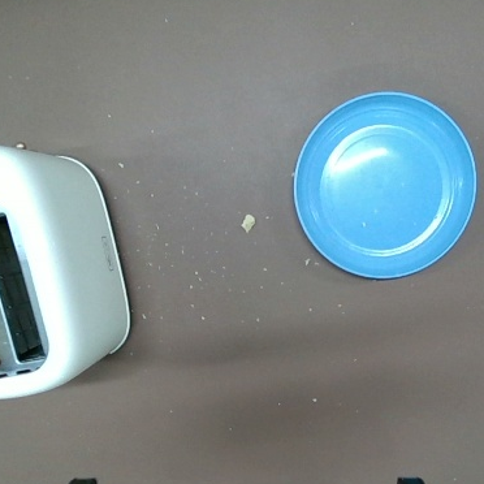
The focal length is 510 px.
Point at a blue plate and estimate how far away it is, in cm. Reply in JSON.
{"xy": [385, 174], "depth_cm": 56.2}
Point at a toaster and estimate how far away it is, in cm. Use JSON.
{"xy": [26, 208], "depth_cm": 42.3}
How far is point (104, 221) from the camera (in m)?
0.55
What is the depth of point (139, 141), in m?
0.57
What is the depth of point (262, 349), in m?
0.61
